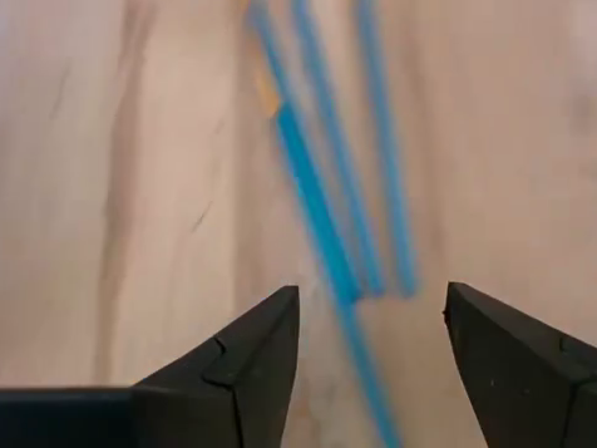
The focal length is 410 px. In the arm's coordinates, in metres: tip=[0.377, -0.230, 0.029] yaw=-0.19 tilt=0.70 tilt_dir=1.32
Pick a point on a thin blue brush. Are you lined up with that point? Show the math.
Thin blue brush: pixel (305, 25)
Going straight down, the gripper lands at: (357, 314)
Gap right in the picture ≈ -0.020 m
Gap up in the picture ≈ 0.124 m
Picture right, in the arm's axes = (cos(yaw), sin(yaw)) = (cos(-0.19), sin(-0.19)) = (0.982, -0.189)
Picture up, in the arm's axes = (-sin(yaw), cos(yaw)) = (0.189, 0.982)
Move = gap right · picture right + gap up · picture up = -0.020 · (0.982, -0.189) + 0.124 · (0.189, 0.982) = (0.004, 0.126) m
Target = tip + move = (0.377, -0.230) + (0.004, 0.126) = (0.381, -0.104) m
Length of the move = √(0.004² + 0.126²) = 0.126 m
Lined up (within 0.02 m)? 0.126 ≥ 0.02, so no
